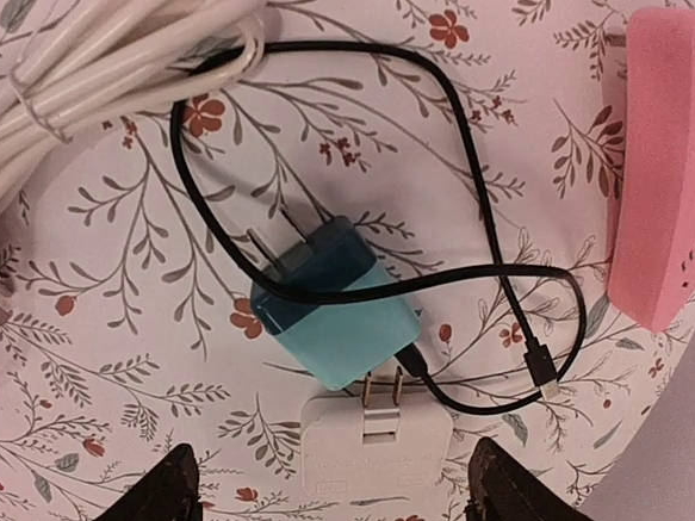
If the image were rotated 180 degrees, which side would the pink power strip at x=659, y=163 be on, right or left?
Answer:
Left.
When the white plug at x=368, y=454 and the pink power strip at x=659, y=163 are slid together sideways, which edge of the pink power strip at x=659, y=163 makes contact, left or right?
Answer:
Left.
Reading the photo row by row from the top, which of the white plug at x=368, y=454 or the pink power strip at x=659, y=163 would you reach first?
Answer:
The pink power strip.
